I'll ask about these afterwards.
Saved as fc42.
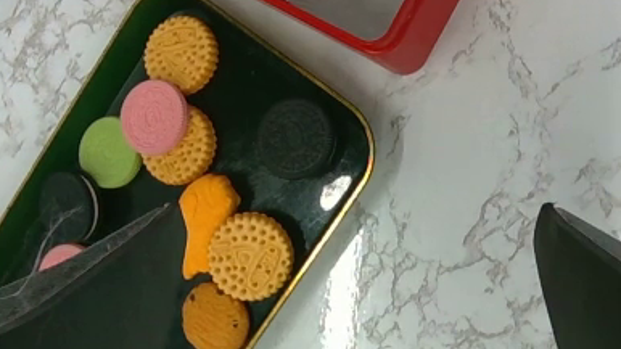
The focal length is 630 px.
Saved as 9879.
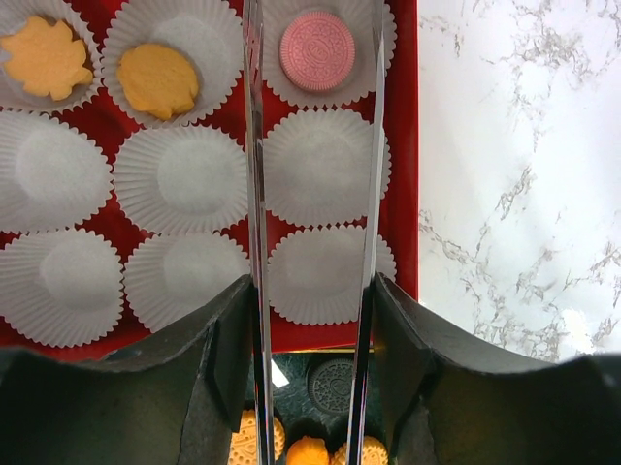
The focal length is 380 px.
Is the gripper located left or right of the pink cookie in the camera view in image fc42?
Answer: Right.
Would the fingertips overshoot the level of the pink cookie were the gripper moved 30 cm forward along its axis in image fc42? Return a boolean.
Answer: True
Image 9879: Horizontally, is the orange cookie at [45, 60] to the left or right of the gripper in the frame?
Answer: Left.
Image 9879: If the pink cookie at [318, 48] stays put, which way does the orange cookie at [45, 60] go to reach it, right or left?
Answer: Right.
